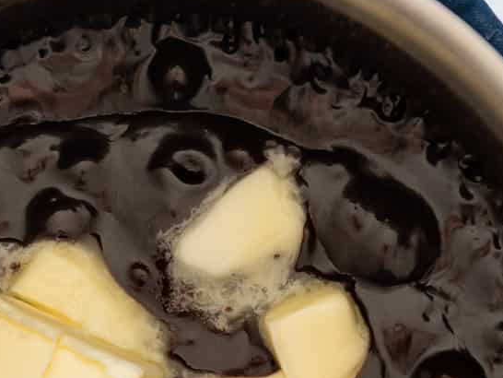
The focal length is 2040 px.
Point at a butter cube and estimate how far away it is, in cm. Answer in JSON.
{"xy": [85, 296], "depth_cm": 44.4}
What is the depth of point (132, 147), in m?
0.449
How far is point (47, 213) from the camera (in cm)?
44.9
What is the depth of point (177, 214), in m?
0.450
